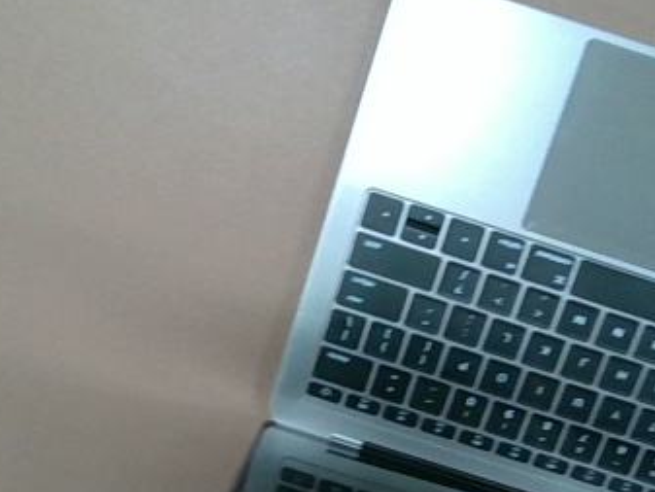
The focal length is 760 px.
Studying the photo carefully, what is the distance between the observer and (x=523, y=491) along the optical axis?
1.156ft

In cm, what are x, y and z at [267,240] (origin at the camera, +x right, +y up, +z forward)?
(-2.8, 0.2, 35.2)

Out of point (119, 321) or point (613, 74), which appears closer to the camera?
point (613, 74)

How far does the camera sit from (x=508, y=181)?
33.8 cm

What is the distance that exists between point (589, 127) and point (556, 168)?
0.022 meters

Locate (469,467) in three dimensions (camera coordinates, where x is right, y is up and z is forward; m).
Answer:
(0.068, -0.106, 0.352)

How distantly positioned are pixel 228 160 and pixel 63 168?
78 millimetres

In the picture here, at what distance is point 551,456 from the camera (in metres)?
0.350

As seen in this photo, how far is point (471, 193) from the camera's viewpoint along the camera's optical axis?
33.9 cm

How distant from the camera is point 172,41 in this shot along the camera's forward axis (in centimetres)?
34.6

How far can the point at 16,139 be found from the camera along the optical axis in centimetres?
35.3

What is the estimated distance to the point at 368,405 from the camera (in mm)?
352

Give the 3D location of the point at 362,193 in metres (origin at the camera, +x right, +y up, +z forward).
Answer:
(0.016, 0.023, 0.342)

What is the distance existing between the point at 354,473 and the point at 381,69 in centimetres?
18.4

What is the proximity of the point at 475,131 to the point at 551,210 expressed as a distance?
49mm

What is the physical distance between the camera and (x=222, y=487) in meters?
0.365

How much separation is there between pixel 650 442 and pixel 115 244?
10.56 inches

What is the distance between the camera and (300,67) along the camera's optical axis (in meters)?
0.344

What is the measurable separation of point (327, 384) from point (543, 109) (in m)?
0.156
